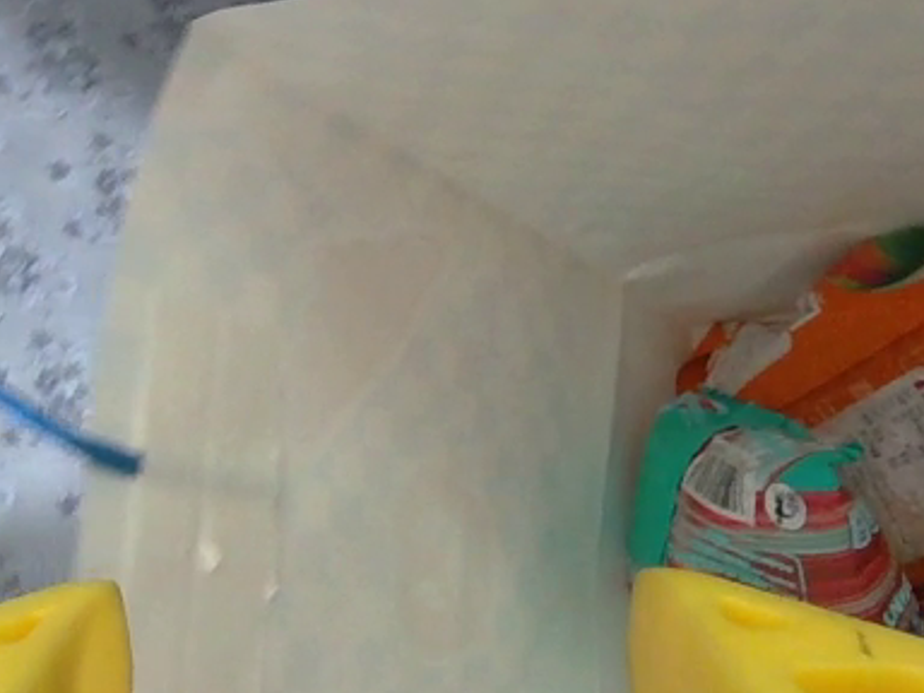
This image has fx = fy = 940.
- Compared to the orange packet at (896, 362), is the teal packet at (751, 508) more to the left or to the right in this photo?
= left
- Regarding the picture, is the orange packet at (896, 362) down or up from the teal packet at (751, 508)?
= up
